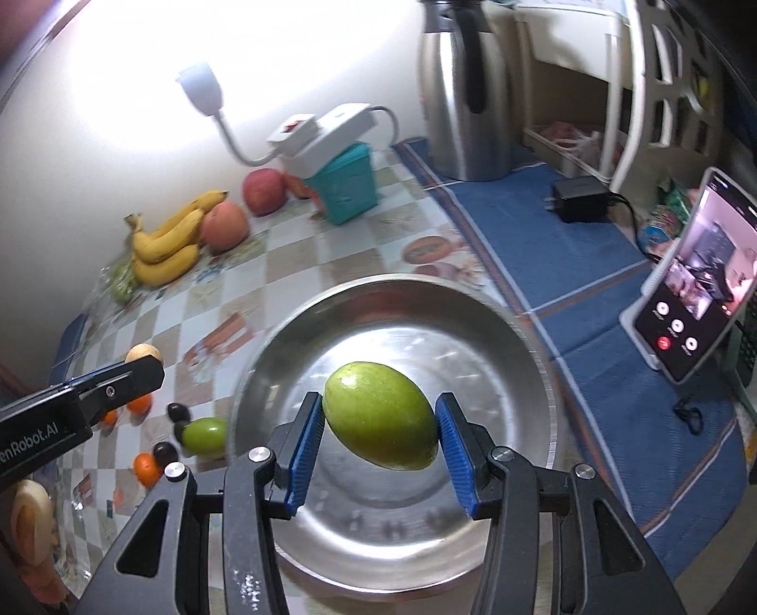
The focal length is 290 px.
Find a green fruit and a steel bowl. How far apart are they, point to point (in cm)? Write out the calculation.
Green fruit: pixel (377, 410), depth ≈ 10.0 cm
Steel bowl: pixel (377, 532), depth ≈ 16.0 cm
Difference in the image plane ≈ 11.0 cm
Depth difference = 16.0 - 10.0 = 6.0 cm
Straight-line distance = sqrt(difference in the image plane^2 + depth difference^2) = sqrt(11.0^2 + 6.0^2) = 12.5 cm
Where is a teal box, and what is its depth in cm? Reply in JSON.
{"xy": [345, 184], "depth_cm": 30.3}
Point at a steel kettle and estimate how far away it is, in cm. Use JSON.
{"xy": [463, 142], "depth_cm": 30.9}
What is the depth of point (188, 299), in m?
0.34
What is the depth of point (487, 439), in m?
0.09
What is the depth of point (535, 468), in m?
0.07
